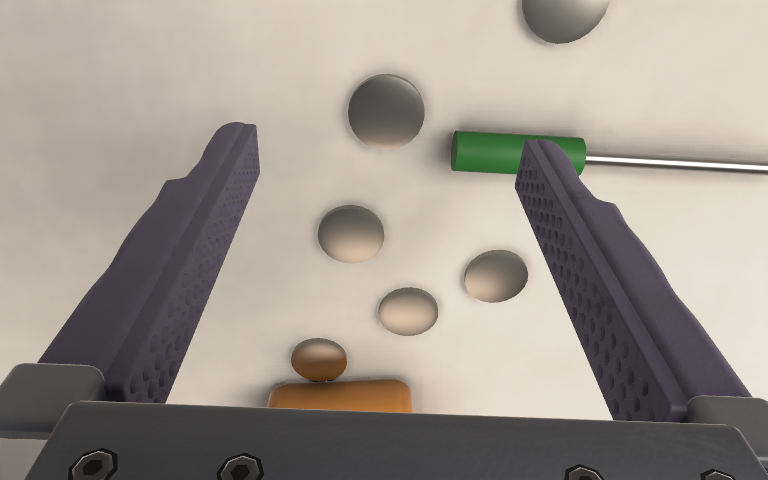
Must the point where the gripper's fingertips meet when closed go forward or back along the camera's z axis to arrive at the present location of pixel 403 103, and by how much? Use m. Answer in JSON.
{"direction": "forward", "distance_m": 0.039}

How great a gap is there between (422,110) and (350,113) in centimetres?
2.8

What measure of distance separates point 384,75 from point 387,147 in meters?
0.029

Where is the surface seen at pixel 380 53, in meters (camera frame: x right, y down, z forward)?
(-0.001, -0.069, 0.199)

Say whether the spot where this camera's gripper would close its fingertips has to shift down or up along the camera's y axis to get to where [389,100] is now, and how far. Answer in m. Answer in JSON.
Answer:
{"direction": "up", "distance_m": 0.028}

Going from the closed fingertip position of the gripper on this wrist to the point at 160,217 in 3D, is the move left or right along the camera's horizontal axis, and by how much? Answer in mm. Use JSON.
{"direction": "left", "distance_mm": 49}

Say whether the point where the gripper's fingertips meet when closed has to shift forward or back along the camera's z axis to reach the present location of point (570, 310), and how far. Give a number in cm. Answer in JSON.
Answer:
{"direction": "back", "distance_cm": 4.7}

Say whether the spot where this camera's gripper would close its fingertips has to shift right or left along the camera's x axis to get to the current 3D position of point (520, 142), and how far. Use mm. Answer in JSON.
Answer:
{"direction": "right", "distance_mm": 51}

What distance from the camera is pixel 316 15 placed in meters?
0.191

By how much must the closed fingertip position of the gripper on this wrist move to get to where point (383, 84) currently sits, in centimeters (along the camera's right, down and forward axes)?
(-0.2, -3.3, 3.5)

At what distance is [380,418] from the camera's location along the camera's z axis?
0.063m

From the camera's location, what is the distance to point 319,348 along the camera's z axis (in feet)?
0.918

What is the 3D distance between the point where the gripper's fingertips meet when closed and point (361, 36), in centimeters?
5.7

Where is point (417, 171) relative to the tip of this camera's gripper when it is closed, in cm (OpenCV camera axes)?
(1.2, -0.3, 6.0)

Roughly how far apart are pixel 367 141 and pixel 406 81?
0.028 m

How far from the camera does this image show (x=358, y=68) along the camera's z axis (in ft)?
0.662

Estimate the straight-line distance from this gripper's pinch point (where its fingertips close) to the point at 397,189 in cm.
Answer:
6.5

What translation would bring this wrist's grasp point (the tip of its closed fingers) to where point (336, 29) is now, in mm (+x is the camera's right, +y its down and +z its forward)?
(-19, -50, 28)

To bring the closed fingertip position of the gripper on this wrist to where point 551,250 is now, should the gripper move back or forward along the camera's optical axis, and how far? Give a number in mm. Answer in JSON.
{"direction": "back", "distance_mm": 33}

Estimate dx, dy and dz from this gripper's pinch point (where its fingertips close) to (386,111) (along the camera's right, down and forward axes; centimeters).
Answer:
(-0.1, -2.4, 4.1)
